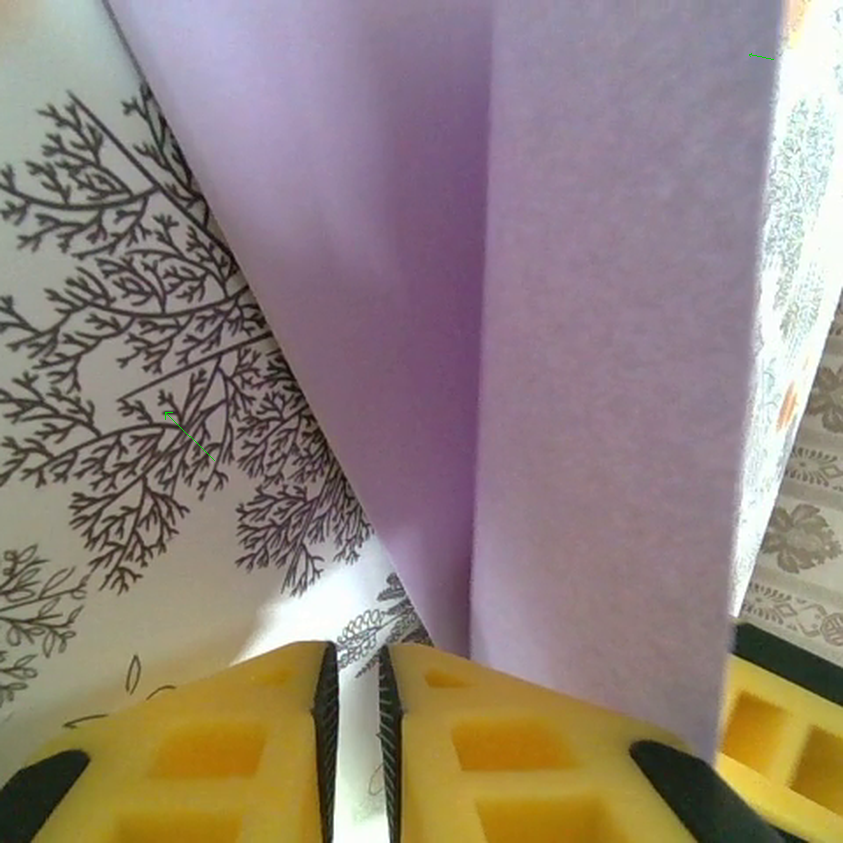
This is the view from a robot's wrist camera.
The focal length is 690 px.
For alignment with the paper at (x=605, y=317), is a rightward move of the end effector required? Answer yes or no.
yes
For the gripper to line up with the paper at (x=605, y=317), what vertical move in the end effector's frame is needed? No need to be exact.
52 millimeters up
